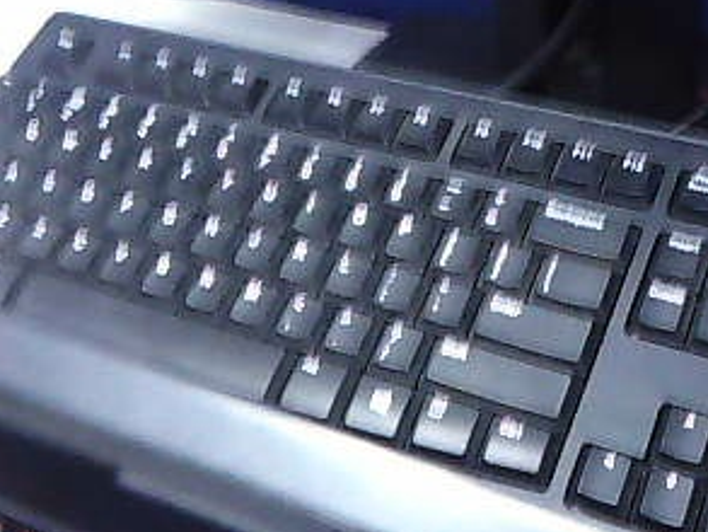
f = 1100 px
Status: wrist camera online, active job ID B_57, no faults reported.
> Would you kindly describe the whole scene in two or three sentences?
A dark keyboard with white lettering fills most of the view, slanting down from the upper left to the lower right. It rests on a pale, shiny surface, and the background at the top is mostly dark with a patch of blue. The image is soft and blurred, so the individual key labels are hard to read.
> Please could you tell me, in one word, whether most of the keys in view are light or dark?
Dark
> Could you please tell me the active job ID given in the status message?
The job ID is B_57.
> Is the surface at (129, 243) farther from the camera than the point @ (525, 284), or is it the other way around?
The surface at (129, 243) is deeper.
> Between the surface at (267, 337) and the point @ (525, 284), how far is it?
Close to 8.9 centimetres.
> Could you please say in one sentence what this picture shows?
The picture shows a blurry, tilted close-up of a black computer keyboard with white key labels.
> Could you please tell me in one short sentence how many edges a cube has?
A cube has twelve edges.
